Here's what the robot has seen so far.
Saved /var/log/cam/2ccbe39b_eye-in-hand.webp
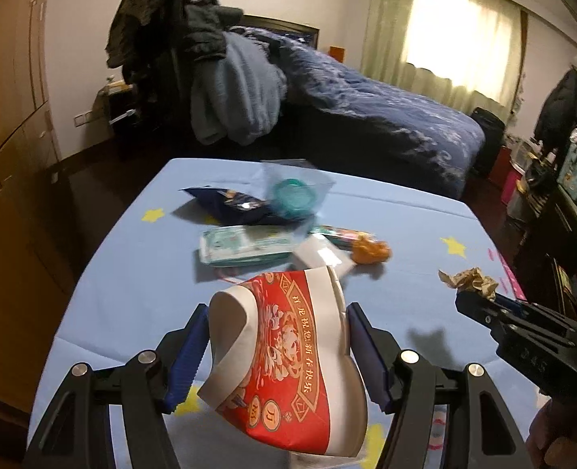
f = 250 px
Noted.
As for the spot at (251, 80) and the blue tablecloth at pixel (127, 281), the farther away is the spot at (251, 80).
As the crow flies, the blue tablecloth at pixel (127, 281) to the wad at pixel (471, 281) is 299 mm.
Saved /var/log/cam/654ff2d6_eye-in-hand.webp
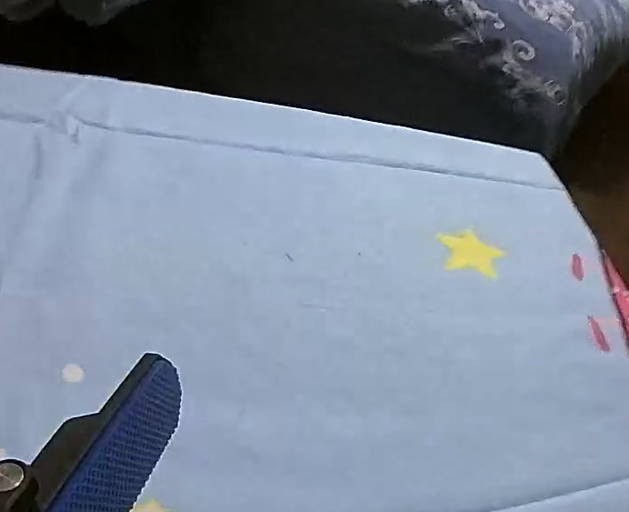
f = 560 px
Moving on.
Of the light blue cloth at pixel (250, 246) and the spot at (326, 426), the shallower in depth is the spot at (326, 426).
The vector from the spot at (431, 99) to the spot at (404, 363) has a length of 487 mm.
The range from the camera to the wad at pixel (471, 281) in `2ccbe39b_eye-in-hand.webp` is 157 mm.
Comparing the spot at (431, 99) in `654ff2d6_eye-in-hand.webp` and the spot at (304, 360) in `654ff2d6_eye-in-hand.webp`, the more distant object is the spot at (431, 99) in `654ff2d6_eye-in-hand.webp`.
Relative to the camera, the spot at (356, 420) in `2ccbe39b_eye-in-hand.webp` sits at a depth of 69 mm.
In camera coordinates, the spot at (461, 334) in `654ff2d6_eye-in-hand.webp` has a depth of 306 mm.
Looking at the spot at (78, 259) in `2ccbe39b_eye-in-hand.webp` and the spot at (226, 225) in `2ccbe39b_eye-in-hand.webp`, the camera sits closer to the spot at (226, 225) in `2ccbe39b_eye-in-hand.webp`.
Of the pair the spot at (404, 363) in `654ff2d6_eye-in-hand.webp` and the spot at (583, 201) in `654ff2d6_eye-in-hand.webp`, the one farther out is the spot at (583, 201) in `654ff2d6_eye-in-hand.webp`.
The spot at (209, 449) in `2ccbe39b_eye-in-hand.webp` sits 106 mm from the camera.
